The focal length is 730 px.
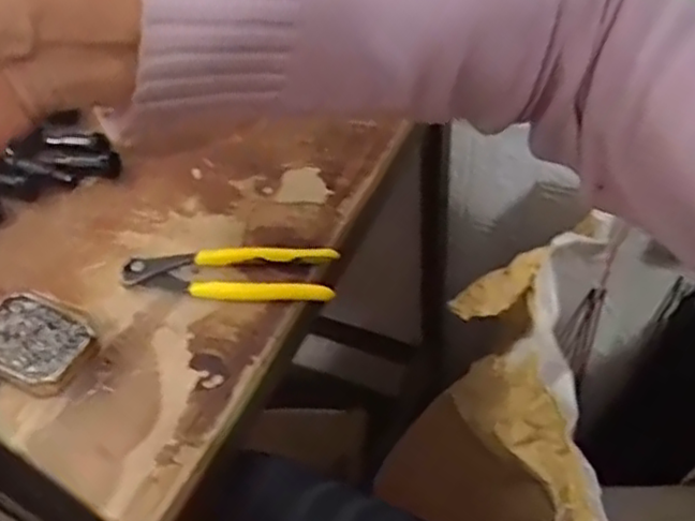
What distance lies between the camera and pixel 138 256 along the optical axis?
0.576 m

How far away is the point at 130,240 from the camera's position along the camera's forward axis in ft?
1.945

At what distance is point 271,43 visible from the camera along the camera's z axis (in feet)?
0.769

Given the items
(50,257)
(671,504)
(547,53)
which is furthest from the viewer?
(671,504)

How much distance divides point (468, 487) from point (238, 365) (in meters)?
0.334

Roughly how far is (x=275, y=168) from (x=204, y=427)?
24.7cm

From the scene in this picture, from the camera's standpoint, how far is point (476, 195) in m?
0.868

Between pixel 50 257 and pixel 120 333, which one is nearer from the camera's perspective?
pixel 120 333

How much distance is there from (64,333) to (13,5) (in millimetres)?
380

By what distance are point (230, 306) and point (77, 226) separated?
6.77 inches

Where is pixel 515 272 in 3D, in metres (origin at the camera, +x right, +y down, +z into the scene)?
(0.139, 0.010, 0.612)

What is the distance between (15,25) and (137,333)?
1.241 ft

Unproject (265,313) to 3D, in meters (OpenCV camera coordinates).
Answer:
(-0.060, 0.039, 0.530)

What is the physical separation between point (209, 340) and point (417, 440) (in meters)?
0.315

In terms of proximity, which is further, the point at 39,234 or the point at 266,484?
the point at 39,234

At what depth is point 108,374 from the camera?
0.512m

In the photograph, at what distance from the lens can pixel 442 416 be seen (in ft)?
2.362

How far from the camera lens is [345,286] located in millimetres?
1174

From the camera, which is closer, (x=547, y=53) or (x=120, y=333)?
(x=547, y=53)

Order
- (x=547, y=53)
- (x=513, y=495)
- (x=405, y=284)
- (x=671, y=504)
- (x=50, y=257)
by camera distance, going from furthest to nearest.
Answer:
1. (x=405, y=284)
2. (x=671, y=504)
3. (x=513, y=495)
4. (x=50, y=257)
5. (x=547, y=53)

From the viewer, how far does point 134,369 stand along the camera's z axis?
515 mm

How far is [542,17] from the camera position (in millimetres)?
279

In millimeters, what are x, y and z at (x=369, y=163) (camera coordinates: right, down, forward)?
(18, -81, 609)
